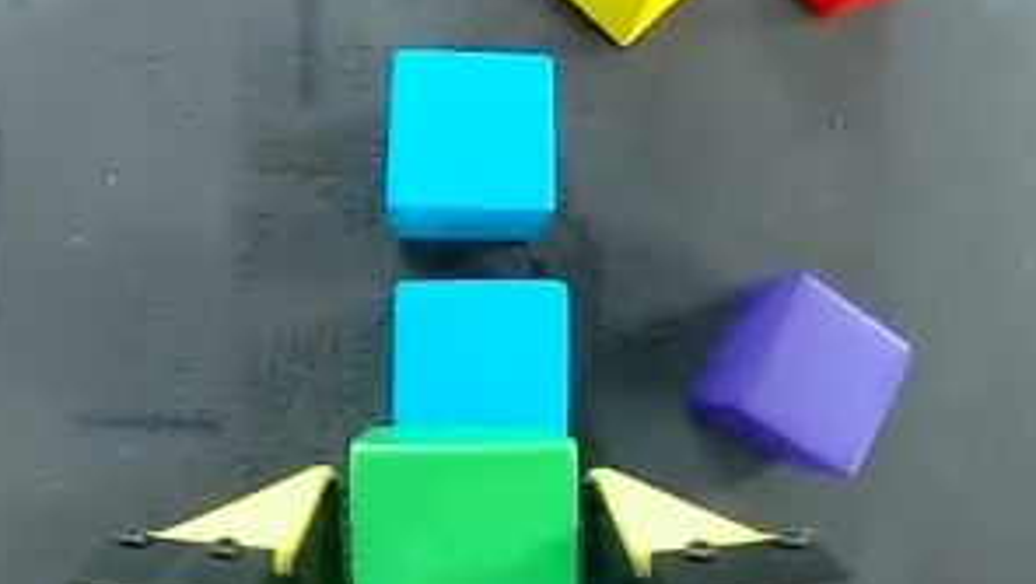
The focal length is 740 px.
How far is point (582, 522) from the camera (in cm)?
10.1
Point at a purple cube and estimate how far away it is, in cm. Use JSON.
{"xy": [803, 379], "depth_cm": 12.4}
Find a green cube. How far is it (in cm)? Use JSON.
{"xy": [463, 515], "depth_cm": 9.0}
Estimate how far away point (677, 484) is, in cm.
14.9
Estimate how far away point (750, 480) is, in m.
0.149
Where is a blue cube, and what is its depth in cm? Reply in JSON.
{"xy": [470, 113], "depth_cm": 13.4}
